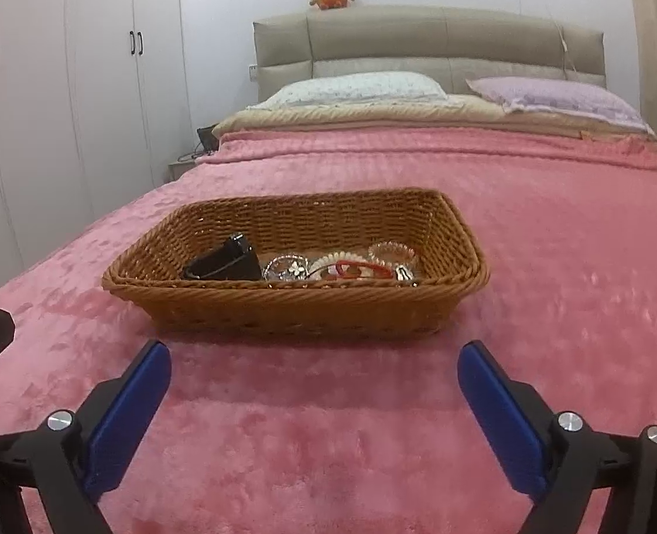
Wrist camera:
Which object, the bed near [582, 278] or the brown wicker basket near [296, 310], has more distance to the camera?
It would be the bed.
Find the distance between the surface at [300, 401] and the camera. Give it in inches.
Somewhere near 8.2 inches.
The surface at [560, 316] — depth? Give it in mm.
Depth: 253 millimetres.
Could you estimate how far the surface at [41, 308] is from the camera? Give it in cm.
Close to 30.6 centimetres.
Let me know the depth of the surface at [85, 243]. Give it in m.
The camera is 0.473 metres from the surface at [85, 243].
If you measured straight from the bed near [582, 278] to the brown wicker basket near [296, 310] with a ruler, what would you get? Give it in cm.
They're about 28.4 centimetres apart.
